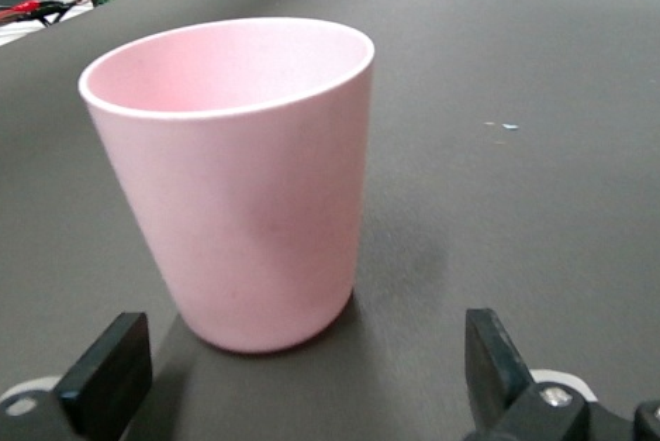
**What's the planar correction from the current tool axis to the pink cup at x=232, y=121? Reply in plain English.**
0.012 m to the left and 0.071 m up, then it's aligned.

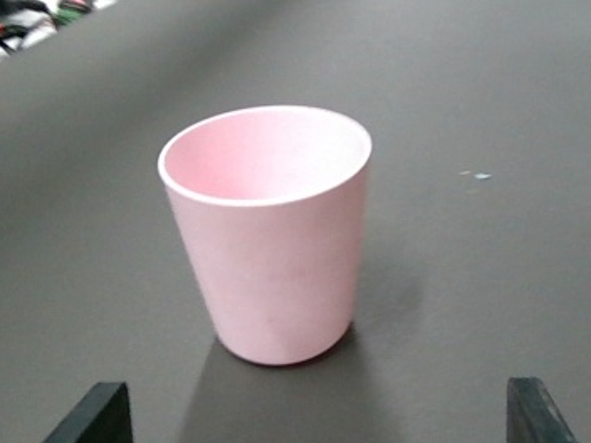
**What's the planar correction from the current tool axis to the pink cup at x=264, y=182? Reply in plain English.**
0.032 m to the left and 0.052 m up, then it's aligned.

